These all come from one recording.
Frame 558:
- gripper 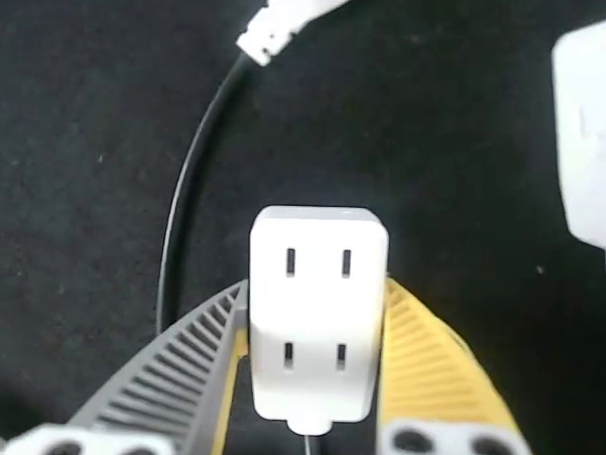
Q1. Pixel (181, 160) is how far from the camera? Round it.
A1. about 5 in

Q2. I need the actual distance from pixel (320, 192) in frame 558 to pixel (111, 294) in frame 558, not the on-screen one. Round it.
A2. about 3 in

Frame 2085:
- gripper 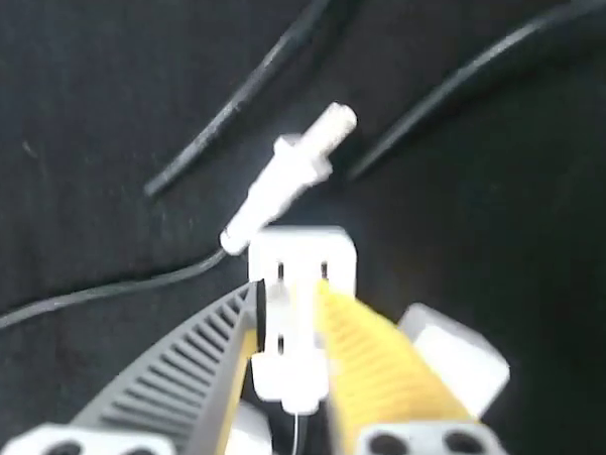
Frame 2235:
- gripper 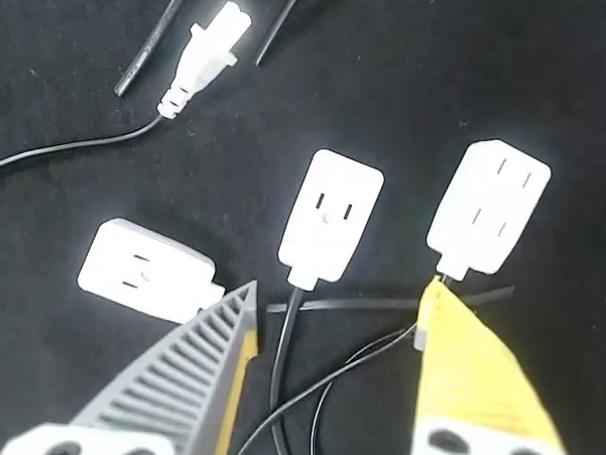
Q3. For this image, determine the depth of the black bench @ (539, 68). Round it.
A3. about 8 in

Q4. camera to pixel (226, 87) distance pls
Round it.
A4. about 8 in

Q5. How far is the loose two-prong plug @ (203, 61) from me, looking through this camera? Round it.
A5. about 7 in

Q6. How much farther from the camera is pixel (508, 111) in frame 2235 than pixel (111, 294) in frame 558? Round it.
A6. 2 in

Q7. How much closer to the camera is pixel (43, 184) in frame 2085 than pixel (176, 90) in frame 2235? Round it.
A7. 2 in

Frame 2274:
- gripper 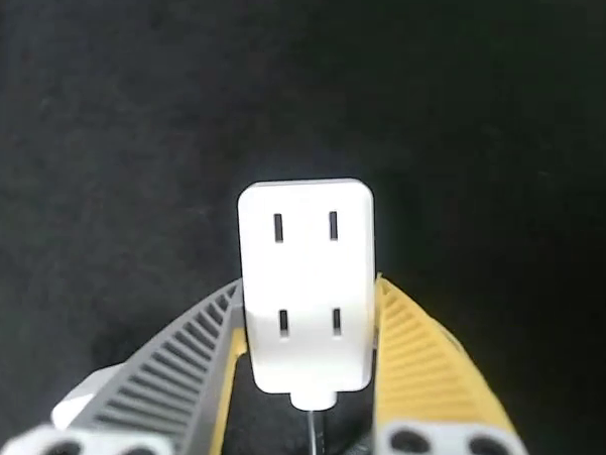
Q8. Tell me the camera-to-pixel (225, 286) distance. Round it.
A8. about 5 in

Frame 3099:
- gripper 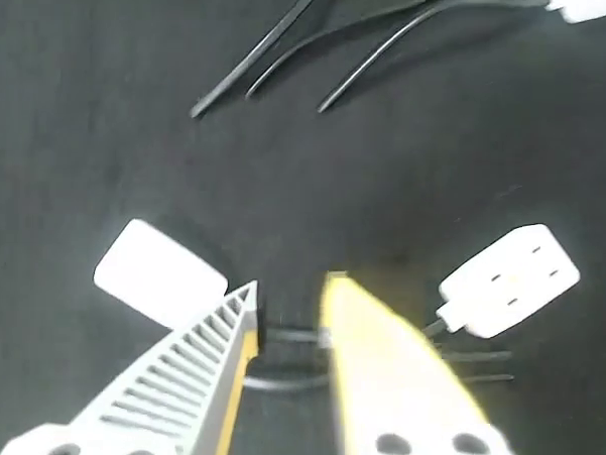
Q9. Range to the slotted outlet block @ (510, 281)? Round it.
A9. about 8 in

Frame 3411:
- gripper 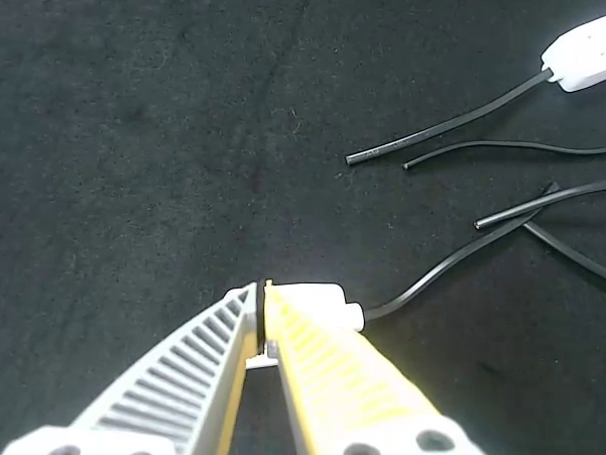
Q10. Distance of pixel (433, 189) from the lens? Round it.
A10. about 9 in

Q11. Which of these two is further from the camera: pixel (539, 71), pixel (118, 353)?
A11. pixel (539, 71)

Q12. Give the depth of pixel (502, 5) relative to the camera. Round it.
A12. about 11 in

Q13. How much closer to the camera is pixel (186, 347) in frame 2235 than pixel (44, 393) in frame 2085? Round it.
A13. 2 in

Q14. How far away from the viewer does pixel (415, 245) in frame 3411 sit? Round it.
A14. about 8 in

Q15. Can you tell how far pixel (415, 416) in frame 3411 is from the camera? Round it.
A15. about 3 in

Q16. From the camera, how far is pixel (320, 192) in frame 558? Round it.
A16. about 5 in

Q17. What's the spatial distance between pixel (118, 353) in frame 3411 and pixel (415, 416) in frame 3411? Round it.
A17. about 5 in

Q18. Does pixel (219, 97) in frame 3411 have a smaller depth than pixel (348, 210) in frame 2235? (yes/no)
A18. no

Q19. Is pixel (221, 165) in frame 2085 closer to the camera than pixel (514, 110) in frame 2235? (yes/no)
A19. yes

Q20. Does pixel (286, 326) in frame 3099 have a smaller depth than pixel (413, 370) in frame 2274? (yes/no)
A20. no

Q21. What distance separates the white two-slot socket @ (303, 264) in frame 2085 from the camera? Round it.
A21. about 5 in

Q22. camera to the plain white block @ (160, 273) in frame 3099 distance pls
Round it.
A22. about 8 in

